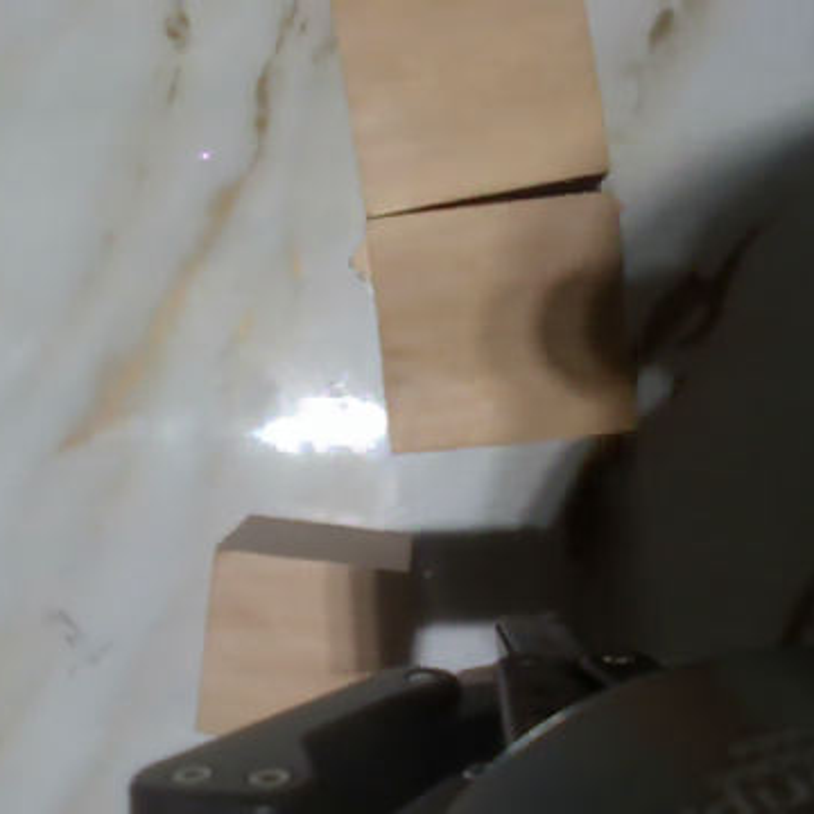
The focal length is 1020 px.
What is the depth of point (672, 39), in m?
0.296
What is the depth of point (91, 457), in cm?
31.1
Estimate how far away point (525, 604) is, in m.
0.302
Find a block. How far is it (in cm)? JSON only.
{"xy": [496, 272], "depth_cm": 20.7}
